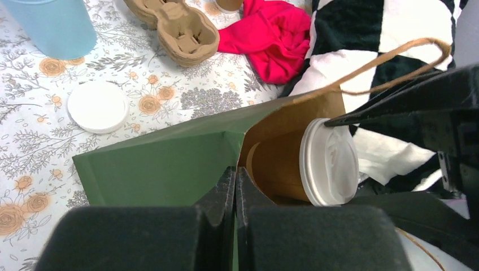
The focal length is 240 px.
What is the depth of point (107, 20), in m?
0.496
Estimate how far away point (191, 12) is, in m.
0.481
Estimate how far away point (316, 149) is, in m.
0.216
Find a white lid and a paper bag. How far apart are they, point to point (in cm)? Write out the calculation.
White lid: pixel (99, 106), depth ≈ 42.0 cm
Paper bag: pixel (185, 155), depth ≈ 17.3 cm
Difference across the image ≈ 21.8 cm
Depth difference = 42.0 - 17.3 = 24.7 cm
Straight-line distance = √(difference across the image² + depth difference²) = √(21.8² + 24.7²) = 32.9 cm
